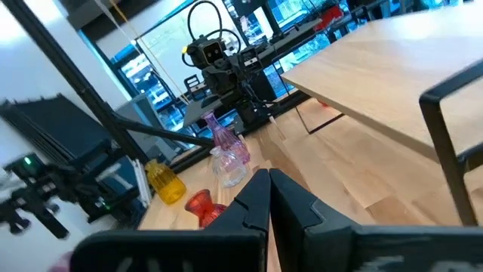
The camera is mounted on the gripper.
estimated width of the yellow vase seen at column 170, row 188 = 57 mm.
nearer item, the yellow vase seen at column 170, row 188 vs the small red vase seen at column 200, row 206 = The small red vase.
the yellow vase seen at column 170, row 188 measured length = 114 mm.
